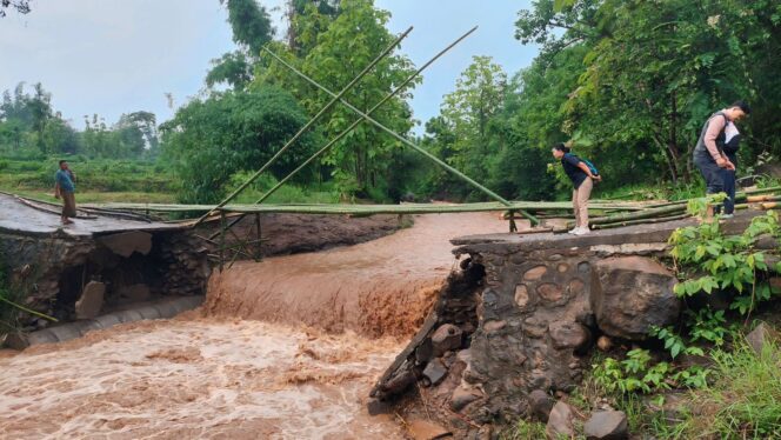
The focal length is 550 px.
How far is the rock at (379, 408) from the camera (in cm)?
627.7
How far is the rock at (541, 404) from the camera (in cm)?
451.2
